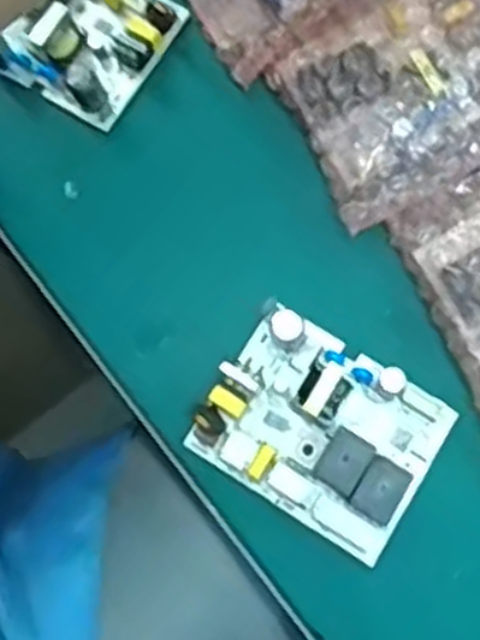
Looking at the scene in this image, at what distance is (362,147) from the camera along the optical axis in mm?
347

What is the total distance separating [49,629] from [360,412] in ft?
0.651

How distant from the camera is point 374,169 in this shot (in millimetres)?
345

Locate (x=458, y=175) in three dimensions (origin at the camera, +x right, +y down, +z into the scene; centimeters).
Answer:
(8.4, -5.5, 34.6)

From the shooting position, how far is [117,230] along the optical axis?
1.245 ft

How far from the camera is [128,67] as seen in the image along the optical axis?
38.4cm

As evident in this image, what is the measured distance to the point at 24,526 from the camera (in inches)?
19.26

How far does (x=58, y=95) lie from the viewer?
387 millimetres

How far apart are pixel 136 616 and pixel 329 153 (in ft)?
0.767

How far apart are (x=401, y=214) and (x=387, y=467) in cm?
9.4

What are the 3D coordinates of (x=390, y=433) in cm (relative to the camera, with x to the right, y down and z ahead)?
(5.6, 4.1, 34.4)

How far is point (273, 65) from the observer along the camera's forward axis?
369 millimetres

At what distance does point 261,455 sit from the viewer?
338 mm

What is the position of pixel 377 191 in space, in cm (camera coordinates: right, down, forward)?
(5.2, -4.8, 34.5)

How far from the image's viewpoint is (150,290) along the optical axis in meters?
0.371
